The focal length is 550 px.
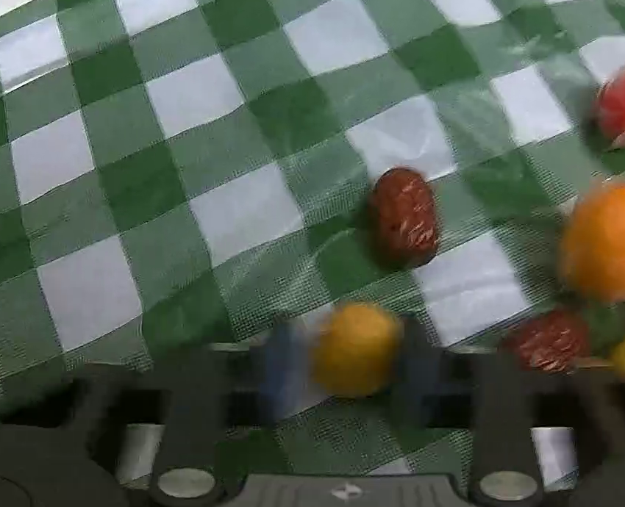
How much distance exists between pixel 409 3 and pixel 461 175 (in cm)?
8.3

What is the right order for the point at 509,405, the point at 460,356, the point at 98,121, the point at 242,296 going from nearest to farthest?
the point at 509,405
the point at 460,356
the point at 242,296
the point at 98,121

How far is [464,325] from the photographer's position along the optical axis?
0.563 ft

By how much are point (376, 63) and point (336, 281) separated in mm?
88

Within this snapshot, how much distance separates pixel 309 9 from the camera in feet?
0.70

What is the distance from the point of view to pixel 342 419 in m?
0.16

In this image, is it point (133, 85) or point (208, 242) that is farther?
point (133, 85)

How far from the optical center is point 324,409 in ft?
0.54

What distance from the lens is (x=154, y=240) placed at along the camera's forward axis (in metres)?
0.18

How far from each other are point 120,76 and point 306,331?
12.7cm

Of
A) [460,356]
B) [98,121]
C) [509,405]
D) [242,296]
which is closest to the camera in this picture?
[509,405]

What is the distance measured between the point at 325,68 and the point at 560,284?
11.9cm

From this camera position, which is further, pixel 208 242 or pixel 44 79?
pixel 44 79

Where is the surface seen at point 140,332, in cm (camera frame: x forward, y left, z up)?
(17.1, 5.6, -2.6)

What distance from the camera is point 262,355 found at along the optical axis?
109 millimetres

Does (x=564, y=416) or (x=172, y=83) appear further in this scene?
(x=172, y=83)

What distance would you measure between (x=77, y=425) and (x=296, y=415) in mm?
97

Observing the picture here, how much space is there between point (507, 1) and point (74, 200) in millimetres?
201

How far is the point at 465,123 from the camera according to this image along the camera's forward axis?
195 mm

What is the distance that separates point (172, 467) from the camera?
0.07 meters

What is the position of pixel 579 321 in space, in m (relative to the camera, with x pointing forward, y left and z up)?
(0.160, -0.085, -0.024)

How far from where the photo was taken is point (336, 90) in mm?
199

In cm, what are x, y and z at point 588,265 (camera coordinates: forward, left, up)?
(15.5, -8.6, -0.5)
